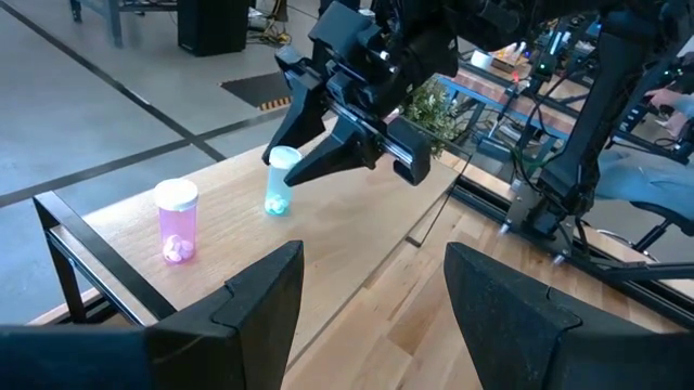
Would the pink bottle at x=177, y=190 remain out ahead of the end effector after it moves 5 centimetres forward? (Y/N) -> Y
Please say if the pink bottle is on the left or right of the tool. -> left
